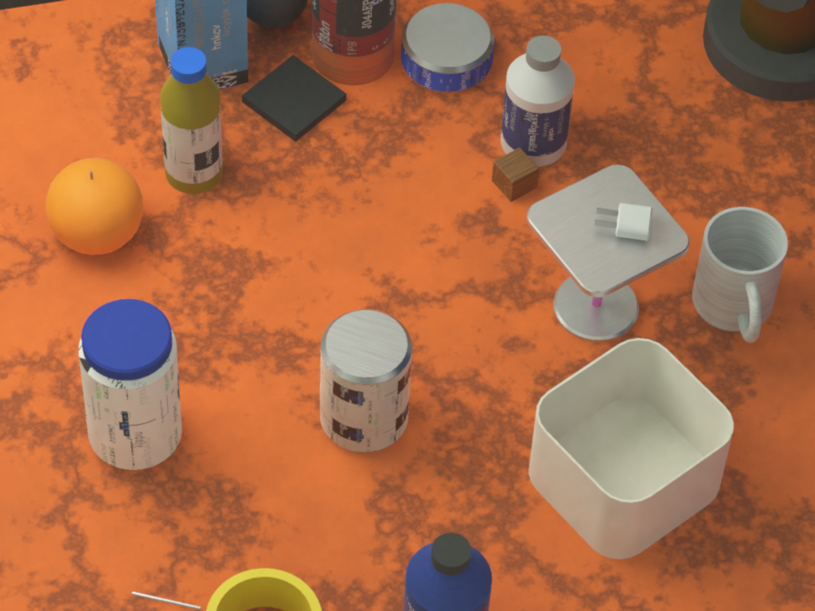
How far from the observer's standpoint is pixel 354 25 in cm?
244.4

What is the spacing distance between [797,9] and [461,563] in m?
0.644

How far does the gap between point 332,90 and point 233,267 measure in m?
0.212

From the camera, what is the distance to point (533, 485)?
2.267 metres

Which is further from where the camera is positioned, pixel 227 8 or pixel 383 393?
pixel 227 8

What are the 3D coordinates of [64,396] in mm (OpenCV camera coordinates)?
(-288, 77, 2304)

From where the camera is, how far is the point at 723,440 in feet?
7.333

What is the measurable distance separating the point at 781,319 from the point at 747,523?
0.210 meters

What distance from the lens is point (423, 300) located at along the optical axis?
2373mm

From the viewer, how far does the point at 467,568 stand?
2.081 meters

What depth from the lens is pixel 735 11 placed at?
2532 millimetres

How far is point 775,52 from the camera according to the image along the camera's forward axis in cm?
250.5

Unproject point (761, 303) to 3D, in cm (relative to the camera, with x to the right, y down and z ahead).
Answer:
(30.2, -0.2, 233.9)

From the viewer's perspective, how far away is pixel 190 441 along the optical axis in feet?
7.485

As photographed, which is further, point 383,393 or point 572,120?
point 572,120

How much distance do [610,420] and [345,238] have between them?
29.3 centimetres
